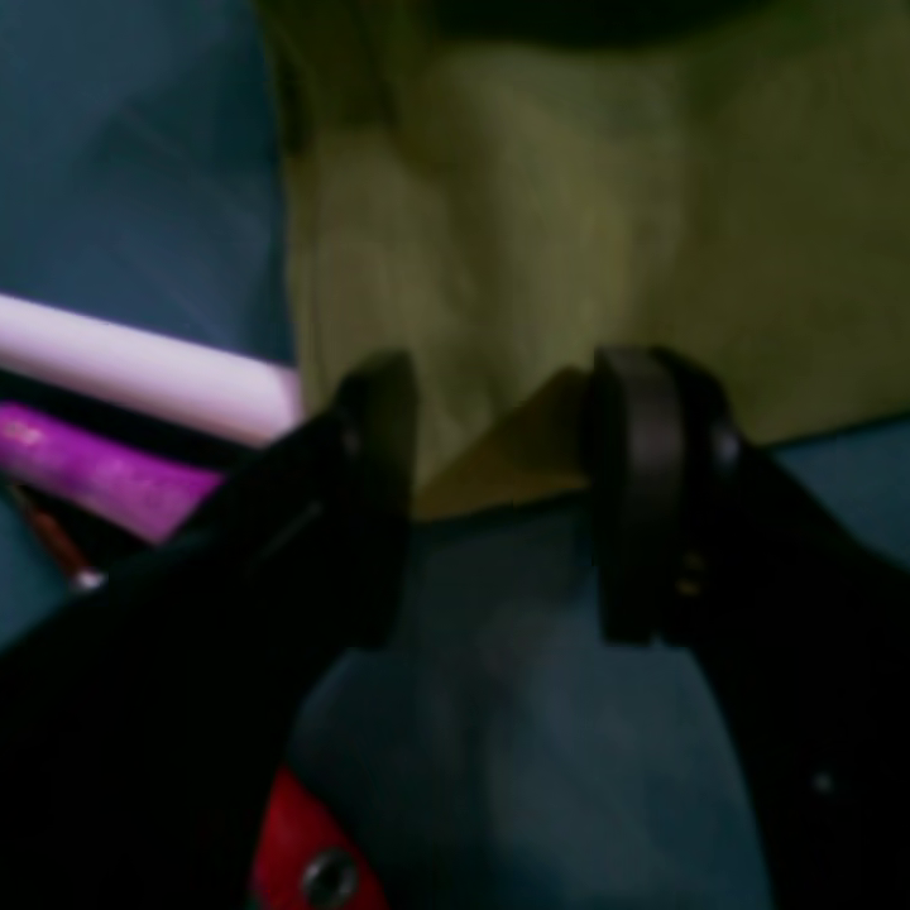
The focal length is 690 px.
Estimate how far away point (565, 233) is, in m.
0.117
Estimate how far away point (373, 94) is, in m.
0.134
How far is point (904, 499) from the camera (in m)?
0.112
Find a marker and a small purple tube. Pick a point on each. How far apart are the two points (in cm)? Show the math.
Marker: pixel (224, 393), depth ≈ 13.2 cm
Small purple tube: pixel (134, 488), depth ≈ 14.1 cm
Offset across the image ≈ 2.9 cm
Depth offset = 14.1 - 13.2 = 0.9 cm
Total distance = √(offset across the image² + depth offset²) = √(2.9² + 0.9²) = 3.0 cm
